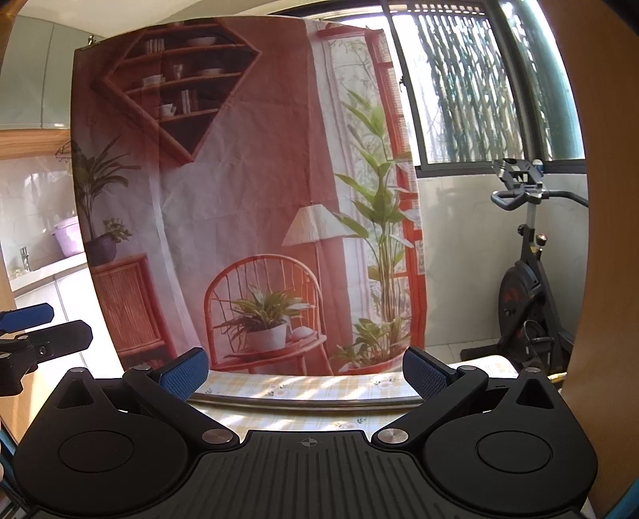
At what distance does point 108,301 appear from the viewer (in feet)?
2.560

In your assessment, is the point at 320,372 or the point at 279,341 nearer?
the point at 279,341

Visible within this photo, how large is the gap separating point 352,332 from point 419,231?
19.46 inches

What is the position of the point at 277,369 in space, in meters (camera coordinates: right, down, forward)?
(-0.102, 0.324, 1.033)

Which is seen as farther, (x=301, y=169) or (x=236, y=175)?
(x=301, y=169)

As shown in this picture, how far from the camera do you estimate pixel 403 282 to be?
1.169 meters

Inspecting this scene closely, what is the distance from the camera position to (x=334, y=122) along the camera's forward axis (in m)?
0.944

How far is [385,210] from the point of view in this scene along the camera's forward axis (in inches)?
42.60

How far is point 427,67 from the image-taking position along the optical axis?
4.361ft

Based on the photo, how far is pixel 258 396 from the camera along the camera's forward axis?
2.387ft

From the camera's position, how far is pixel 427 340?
1.625 metres

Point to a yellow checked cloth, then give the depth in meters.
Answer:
(304,389), 0.739 meters

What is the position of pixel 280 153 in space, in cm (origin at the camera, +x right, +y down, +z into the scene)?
(-8.0, -40.3, 89.6)

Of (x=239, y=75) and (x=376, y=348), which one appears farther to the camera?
(x=376, y=348)

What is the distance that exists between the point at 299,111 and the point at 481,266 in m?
1.241

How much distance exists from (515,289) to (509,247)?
1.076ft

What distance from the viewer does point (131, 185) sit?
0.750 m

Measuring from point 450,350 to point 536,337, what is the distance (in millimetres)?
819
